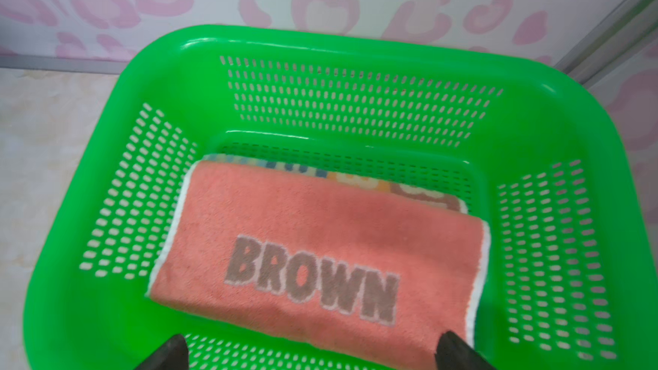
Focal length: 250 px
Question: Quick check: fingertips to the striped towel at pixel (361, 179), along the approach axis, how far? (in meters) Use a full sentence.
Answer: The axial distance from the jaws to the striped towel at pixel (361, 179) is 0.169 m.

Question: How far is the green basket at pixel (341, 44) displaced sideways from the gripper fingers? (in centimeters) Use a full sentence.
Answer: Measured left/right from the fingertips, the green basket at pixel (341, 44) sits 2.9 cm right.

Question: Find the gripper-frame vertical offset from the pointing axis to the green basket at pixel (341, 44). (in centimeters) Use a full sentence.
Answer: In the end effector's frame, the vertical correction needed to align with the green basket at pixel (341, 44) is 10.3 cm up.

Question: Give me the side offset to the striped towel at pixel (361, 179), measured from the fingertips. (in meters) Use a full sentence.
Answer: Seen from the wrist camera, the striped towel at pixel (361, 179) is offset from the fingertips by 0.053 m right.

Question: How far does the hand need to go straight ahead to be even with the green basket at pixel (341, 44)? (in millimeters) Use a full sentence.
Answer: The gripper's remaining advance to be level with the green basket at pixel (341, 44) is 178 mm.

